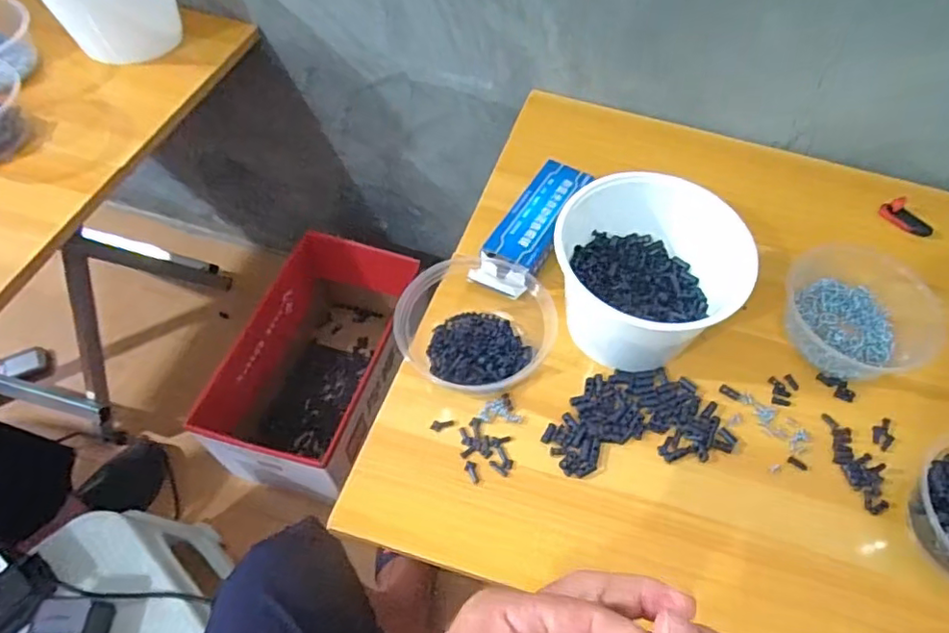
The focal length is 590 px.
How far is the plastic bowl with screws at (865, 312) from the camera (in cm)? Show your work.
Endpoints: (784, 312), (944, 312)
True size ≈ 15.3 cm
Apparent size = 944 - 784 = 160 px
Distance from the camera = focal length * true size / apparent size = 590 * 15.3 / 160 = 56.4 cm
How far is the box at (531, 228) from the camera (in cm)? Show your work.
Endpoints: (566, 164), (491, 289)
True size ≈ 15.1 cm
Apparent size = sqrt((566 - 491)^2 + (289 - 164)^2) = 146 px
Distance from the camera = focal length * true size / apparent size = 590 * 15.1 / 146 = 61.0 cm
